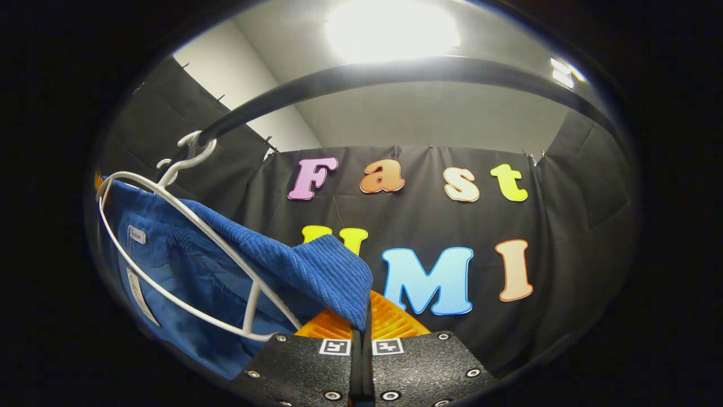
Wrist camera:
(1) Is pixel (x=339, y=121) nearer to the camera than the blue ribbed garment at (x=316, y=271), or the other way round?
Solution: The blue ribbed garment at (x=316, y=271).
(2) how far apart pixel (x=305, y=179) and the blue ribbed garment at (x=316, y=271)
In cm, please.
Solution: 100.0 centimeters.
(3) Which is farther away in this picture, pixel (x=442, y=236) or pixel (x=305, y=179)?
Solution: Pixel (x=305, y=179).
(4) Work out which of pixel (x=421, y=165) and pixel (x=516, y=203) is closer to the camera.
Solution: Pixel (x=516, y=203).
(5) For this image, determine the depth of pixel (x=367, y=230). In cm, please.
Solution: 79.2 centimeters.
(6) Give the depth of pixel (x=345, y=108) relative to the camera. In cm, please.
Solution: 214.9 centimeters.
